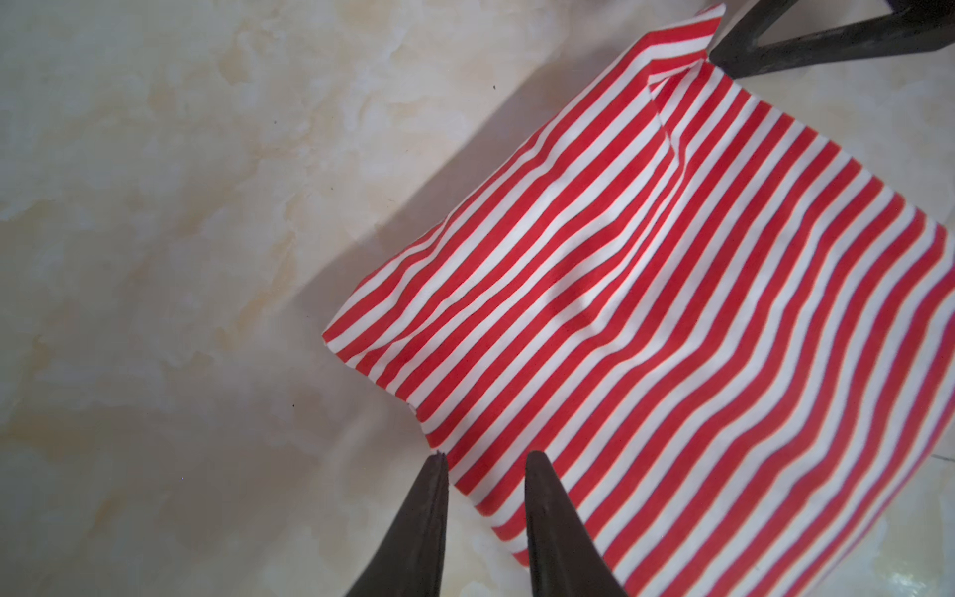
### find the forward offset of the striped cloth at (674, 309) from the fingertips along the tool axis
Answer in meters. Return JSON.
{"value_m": 0.058}

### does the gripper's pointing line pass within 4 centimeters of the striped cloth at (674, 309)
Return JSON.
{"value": false}

